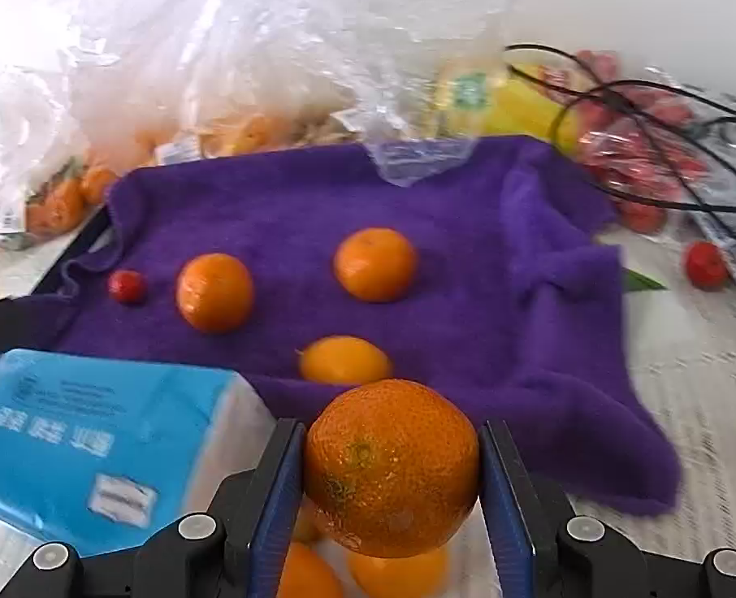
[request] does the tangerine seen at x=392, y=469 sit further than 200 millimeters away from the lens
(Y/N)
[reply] N
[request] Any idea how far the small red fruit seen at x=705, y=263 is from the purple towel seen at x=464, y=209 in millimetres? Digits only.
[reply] 157
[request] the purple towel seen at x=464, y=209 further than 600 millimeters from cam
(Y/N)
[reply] N
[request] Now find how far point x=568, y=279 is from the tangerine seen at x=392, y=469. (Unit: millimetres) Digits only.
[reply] 145
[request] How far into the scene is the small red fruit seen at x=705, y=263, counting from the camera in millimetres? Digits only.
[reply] 231
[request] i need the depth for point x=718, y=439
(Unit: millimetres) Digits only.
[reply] 175
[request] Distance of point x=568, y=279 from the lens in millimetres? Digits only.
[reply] 209
